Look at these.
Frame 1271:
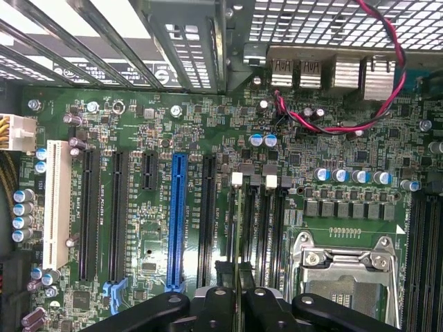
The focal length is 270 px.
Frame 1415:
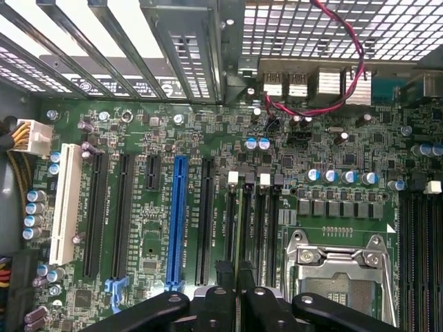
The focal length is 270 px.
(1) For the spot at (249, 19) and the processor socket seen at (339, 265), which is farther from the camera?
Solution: processor socket seen at (339, 265)
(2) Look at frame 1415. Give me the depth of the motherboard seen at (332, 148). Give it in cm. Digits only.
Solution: 20.5
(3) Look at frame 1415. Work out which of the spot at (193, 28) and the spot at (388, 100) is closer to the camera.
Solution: spot at (193, 28)
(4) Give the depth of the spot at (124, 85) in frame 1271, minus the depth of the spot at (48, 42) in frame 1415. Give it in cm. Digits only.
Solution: 4.8
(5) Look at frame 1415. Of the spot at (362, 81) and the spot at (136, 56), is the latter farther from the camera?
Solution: nope
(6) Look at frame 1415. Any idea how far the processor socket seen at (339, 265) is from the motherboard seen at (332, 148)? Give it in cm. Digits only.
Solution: 8.5
